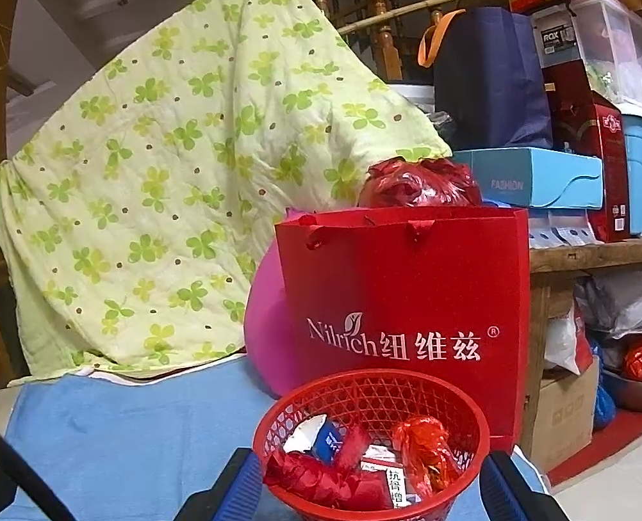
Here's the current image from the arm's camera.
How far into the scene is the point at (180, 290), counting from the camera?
117.0 cm
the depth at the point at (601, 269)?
68.5 cm
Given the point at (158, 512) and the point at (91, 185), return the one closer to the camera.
The point at (158, 512)
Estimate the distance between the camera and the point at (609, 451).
83.3 cm
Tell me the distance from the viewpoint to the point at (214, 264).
122.1 cm
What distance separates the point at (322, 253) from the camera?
48.9 cm
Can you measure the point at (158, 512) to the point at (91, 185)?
107.9 cm
